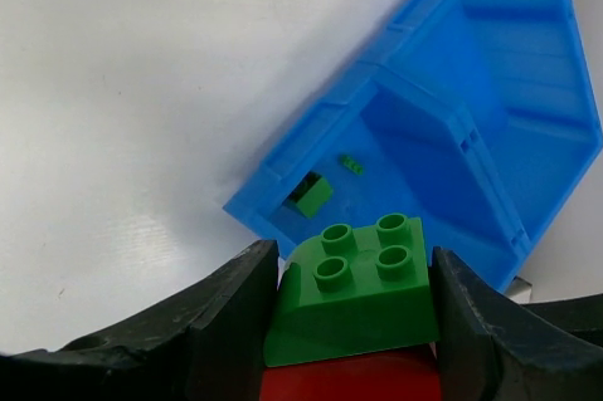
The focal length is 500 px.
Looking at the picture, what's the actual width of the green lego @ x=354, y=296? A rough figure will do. approximately 4 centimeters
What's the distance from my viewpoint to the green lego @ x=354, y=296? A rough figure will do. approximately 12 centimeters
